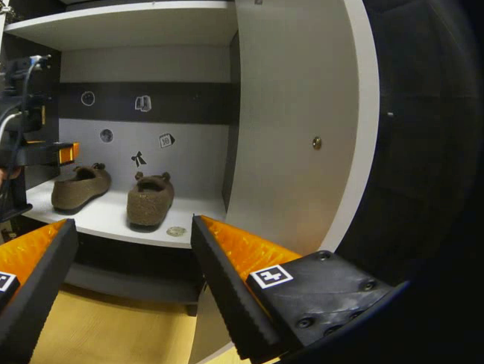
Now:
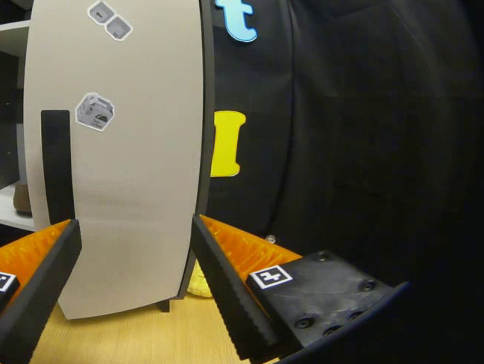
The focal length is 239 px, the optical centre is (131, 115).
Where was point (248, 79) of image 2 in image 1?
hidden
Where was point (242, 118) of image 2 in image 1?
hidden
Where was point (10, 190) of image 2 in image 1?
[49, 186]
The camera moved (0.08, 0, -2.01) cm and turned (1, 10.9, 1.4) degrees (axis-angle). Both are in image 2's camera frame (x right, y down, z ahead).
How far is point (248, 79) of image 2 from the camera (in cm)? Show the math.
Match in image 1: hidden, so can't triangulate
Estimated depth ≈ 94.9 cm
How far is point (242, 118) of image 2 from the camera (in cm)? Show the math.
Match in image 1: hidden, so can't triangulate
Estimated depth ≈ 95.2 cm
